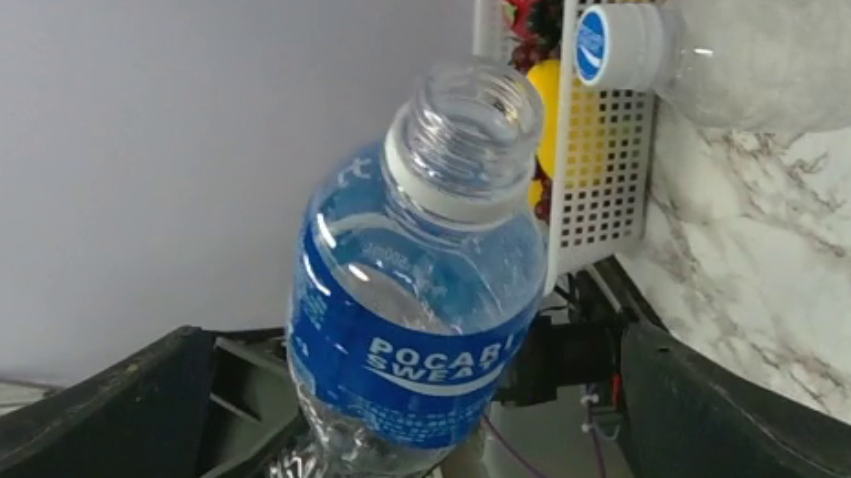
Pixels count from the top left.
[request] How far away from the fingertips is the label at column 417, row 385? Roughly is fine.
[reply] 26 millimetres.
[request] What is the projected distance from the fingertips to the bottle at column 422, row 263 along the approach direction? Roughly is fine.
[reply] 18 millimetres.
